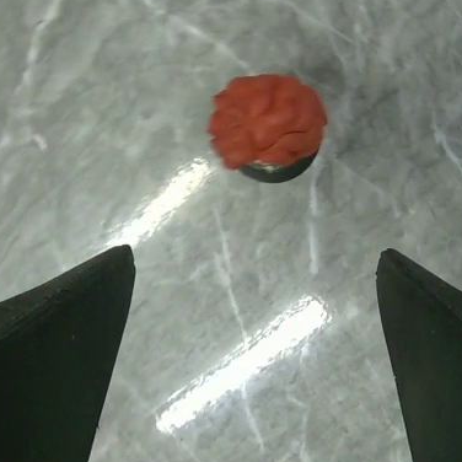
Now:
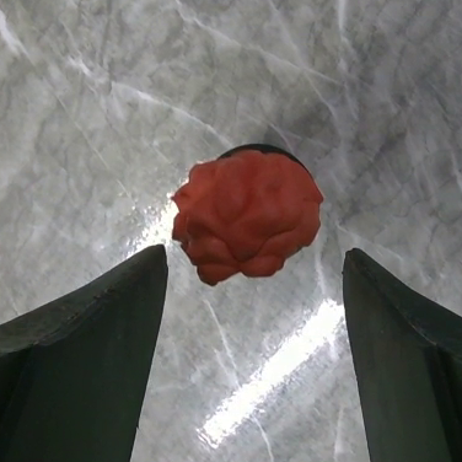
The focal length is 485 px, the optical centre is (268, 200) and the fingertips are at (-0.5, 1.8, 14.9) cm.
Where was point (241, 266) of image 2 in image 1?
[258, 154]
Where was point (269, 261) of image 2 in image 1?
[281, 154]
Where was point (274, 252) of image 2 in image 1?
[286, 148]
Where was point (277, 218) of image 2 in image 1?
[291, 121]
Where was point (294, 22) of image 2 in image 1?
out of view
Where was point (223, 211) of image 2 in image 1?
[254, 108]
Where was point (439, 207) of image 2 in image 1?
[417, 153]
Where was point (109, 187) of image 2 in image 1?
[151, 102]
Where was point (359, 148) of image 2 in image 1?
[360, 96]
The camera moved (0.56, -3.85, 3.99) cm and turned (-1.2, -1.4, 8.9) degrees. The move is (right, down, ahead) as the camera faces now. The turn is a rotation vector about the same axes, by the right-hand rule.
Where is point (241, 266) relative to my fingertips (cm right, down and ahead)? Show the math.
Match in image 1: (258, 154)
Lens distortion: small
With the camera's turn undone = (258, 154) rotated by (1.2, 1.4, -8.9) degrees = (262, 145)
Disparity in y = 145 - 266 = -121 px
Pixels from centre = 145 - 200 = -55 px
Depth = (focal length · move down - pixels from centre · move ahead) / disparity = (485 · (-3.85) - (-55) · 3.99) / (-121) = (-1867.25 - (-219.45)) / (-121) = -1647.8 / (-121) = 13.6 cm
Right of the camera = (x - centre x) · depth / focal length = (241 - 268) · 13.6 / 485 = -0.8 cm
Down from the camera = (y - centre y) · depth / focal length = (266 - 200) · 13.6 / 485 = 1.9 cm
From the fingertips = (right, down, depth) - fingertips = (-0.8, 1.9, 13.6) - (-0.5, 1.8, 14.9) = (-0.3, 0.1, -1.3) cm
Between the fingers? maybe
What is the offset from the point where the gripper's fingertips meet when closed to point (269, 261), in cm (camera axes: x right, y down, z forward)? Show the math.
Match in image 1: (281, 154)
Lens distortion: small
With the camera's turn undone = (281, 154) rotated by (1.2, 1.4, -8.9) degrees = (285, 141)
Disparity in y = 141 - 261 = -120 px
Pixels from centre = 141 - 200 = -59 px
Depth = (focal length · move down - pixels from centre · move ahead) / disparity = (485 · (-3.85) - (-59) · 3.99) / (-120) = (-1867.25 - (-235.41)) / (-120) = -1631.84 / (-120) = 13.6 cm
Right of the camera = (x - centre x) · depth / focal length = (269 - 268) · 13.6 / 485 = 0.0 cm
Down from the camera = (y - centre y) · depth / focal length = (261 - 200) · 13.6 / 485 = 1.7 cm
From the fingertips = (right, down, depth) - fingertips = (0.0, 1.7, 13.6) - (-0.5, 1.8, 14.9) = (0.5, -0.1, -1.3) cm
Between the fingers? maybe
